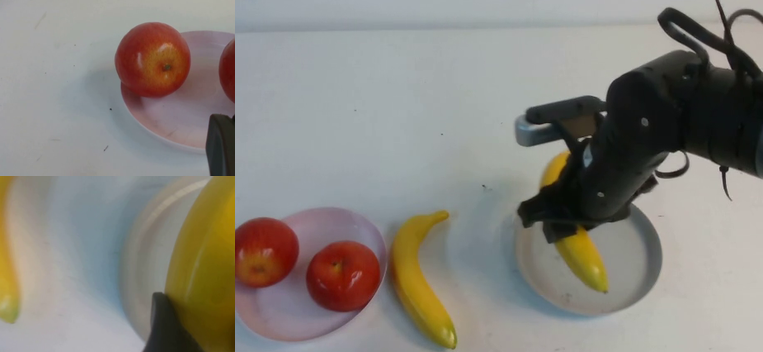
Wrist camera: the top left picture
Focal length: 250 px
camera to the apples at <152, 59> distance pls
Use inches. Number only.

8.8

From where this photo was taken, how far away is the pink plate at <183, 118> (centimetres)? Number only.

26.7

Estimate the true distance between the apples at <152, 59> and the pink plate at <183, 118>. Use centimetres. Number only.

8.1

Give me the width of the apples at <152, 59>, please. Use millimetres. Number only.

72

